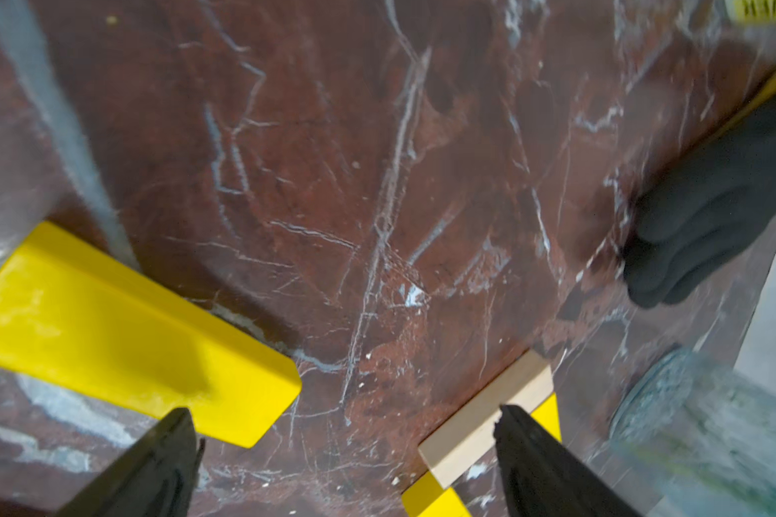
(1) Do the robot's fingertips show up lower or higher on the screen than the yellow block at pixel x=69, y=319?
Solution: lower
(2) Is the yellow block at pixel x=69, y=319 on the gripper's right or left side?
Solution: left
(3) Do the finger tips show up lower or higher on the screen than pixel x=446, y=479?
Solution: higher
